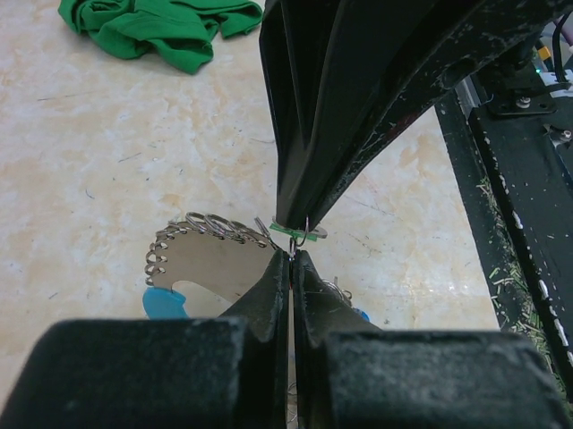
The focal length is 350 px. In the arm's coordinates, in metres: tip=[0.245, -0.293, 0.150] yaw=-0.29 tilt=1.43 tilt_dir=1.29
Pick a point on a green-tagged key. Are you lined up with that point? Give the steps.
Green-tagged key: pixel (293, 232)
Where the gripper would land if it went straight down: (314, 335)
Offset right in the picture ≈ 0.001 m
Offset up in the picture ≈ 0.006 m
Picture right, in the arm's axes = (cos(yaw), sin(yaw)) = (cos(-0.29), sin(-0.29)) = (0.958, -0.286)
Picture up, in the arm's axes = (-sin(yaw), cos(yaw)) = (0.286, 0.958)
Move = offset right * picture right + offset up * picture up = 0.001 * (0.958, -0.286) + 0.006 * (0.286, 0.958) = (0.003, 0.005) m
New position = tip + move = (0.245, -0.293) + (0.003, 0.005) = (0.248, -0.288) m
Length of the move = sqrt(0.003^2 + 0.005^2) = 0.006 m
Lined up (within 0.02 m)? 0.006 < 0.02, so yes
